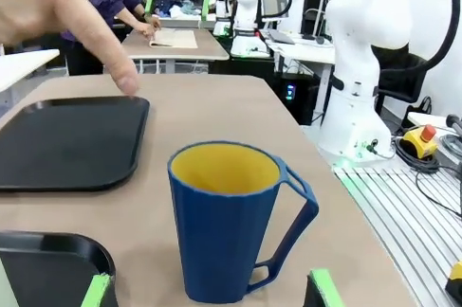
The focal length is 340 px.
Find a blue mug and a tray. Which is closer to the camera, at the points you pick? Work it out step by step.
Blue mug: pixel (229, 241), depth ~ 22.7 cm
Tray: pixel (73, 144), depth ~ 50.8 cm
Depths: 22.7 < 50.8
Closer to the camera: blue mug
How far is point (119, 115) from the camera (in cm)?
61.3
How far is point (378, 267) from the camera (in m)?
0.32
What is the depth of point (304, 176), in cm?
46.0
